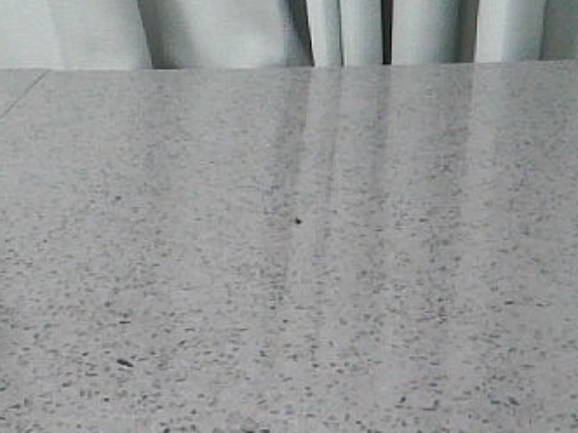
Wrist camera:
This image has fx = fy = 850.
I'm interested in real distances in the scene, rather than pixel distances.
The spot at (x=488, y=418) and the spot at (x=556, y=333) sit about 2.2 inches from each other.
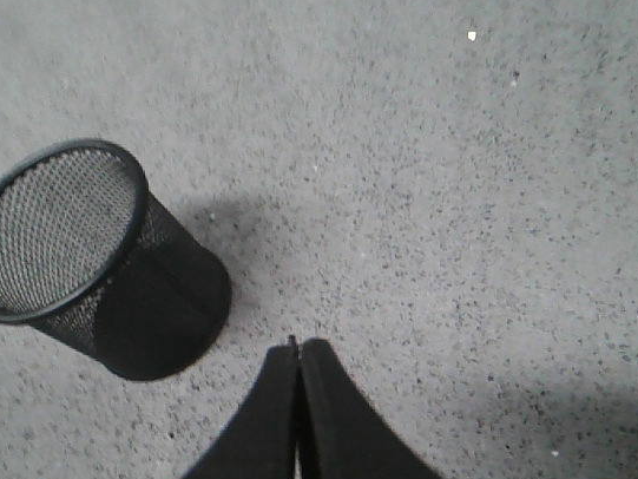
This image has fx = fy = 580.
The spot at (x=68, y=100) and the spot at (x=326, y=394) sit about 16.5 inches from each other.
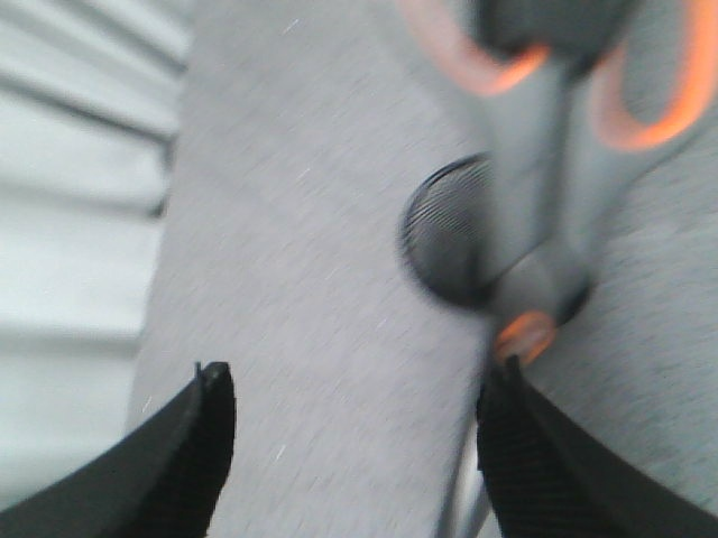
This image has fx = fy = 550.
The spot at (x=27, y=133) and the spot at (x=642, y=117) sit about 20.1 inches from each other.
